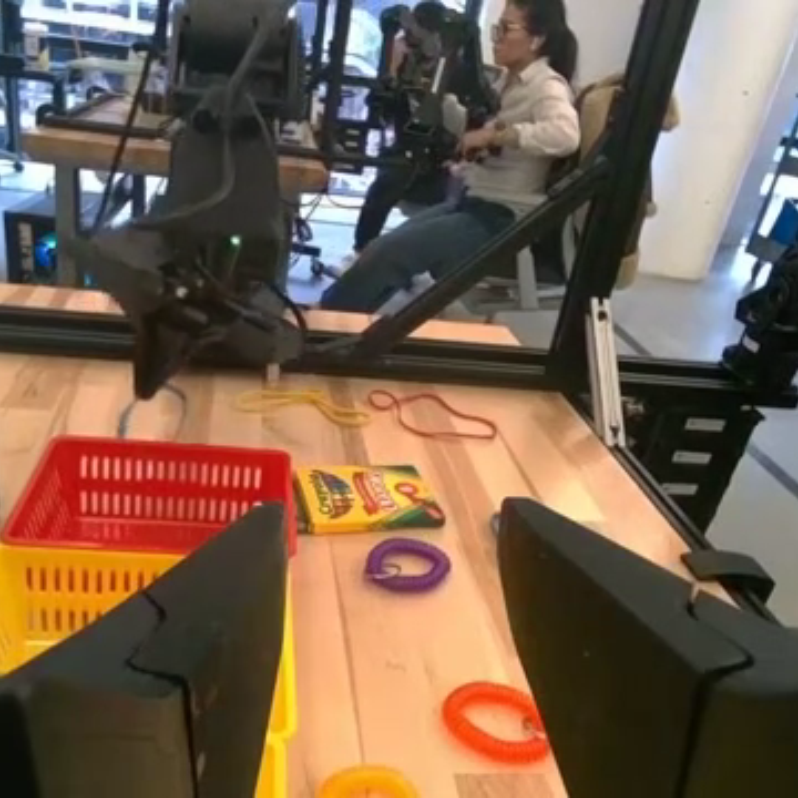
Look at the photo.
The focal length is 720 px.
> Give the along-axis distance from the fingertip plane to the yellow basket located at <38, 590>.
21.8 cm in the pointing direction.
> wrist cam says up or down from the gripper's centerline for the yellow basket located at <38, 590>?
Shift down, then it points at the yellow basket located at <38, 590>.
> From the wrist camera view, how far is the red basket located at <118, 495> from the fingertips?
The gap is 39.7 cm.
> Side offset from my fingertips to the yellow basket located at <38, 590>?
It comes to 16.5 cm to the left.
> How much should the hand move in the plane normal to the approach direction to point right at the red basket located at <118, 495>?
Aligning the claw with the red basket located at <118, 495> in gripper coordinates takes 15.6 cm to the left and 16.2 cm down.
